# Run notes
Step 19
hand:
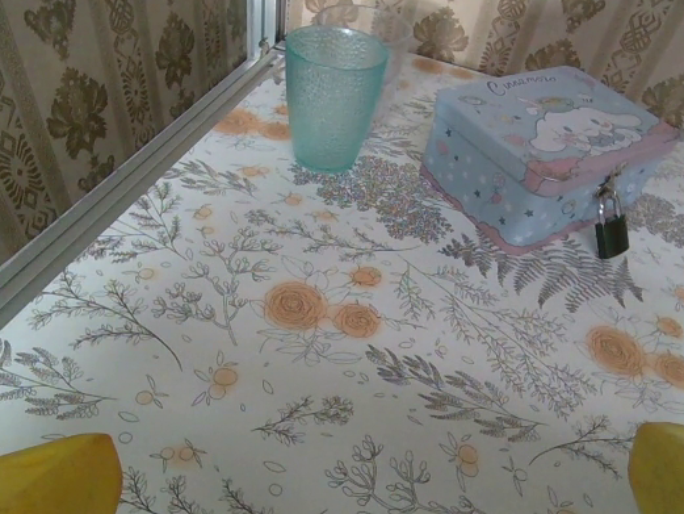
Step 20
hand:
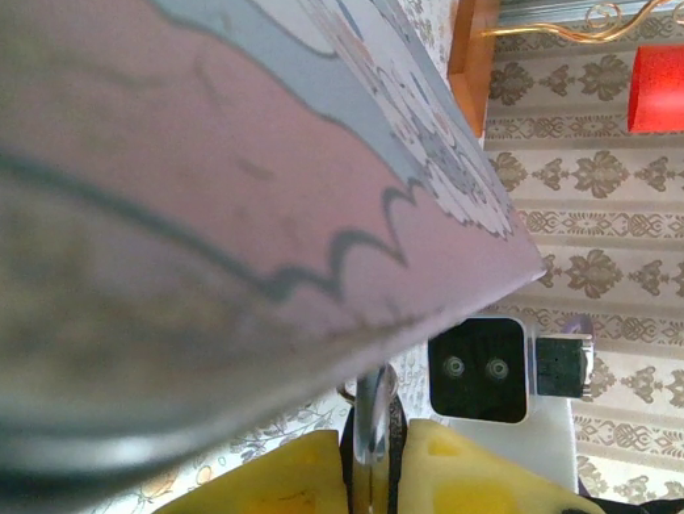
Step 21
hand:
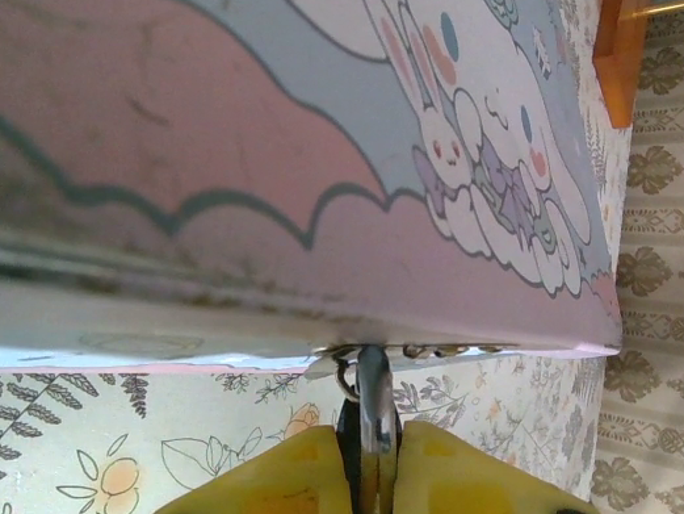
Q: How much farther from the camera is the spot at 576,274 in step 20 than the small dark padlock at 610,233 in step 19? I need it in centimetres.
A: 30.7cm.
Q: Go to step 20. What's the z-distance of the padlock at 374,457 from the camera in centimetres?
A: Roughly 7.1cm.
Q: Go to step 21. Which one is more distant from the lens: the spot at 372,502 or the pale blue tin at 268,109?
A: The spot at 372,502.
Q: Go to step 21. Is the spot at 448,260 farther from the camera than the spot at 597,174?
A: No.
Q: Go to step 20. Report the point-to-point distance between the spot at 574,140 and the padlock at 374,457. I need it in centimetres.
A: Roughly 75.9cm.
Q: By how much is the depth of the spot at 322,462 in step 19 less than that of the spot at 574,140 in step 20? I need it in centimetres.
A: 46.7cm.
